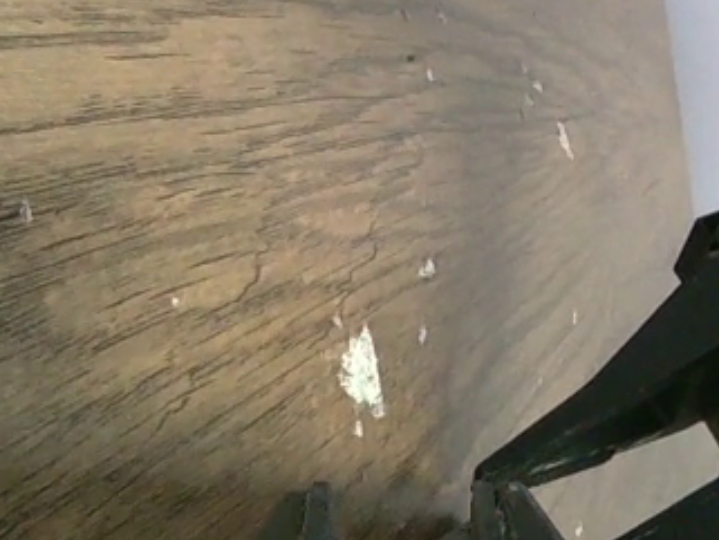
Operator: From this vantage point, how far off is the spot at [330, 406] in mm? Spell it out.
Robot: one hundred sixty-six millimetres
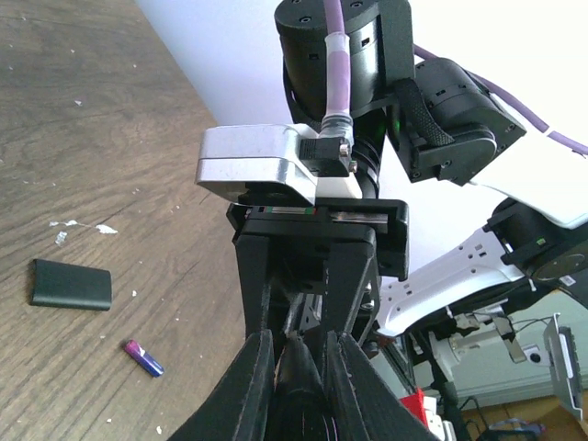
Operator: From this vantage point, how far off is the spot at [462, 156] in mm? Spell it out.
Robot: two hundred thirty-three millimetres
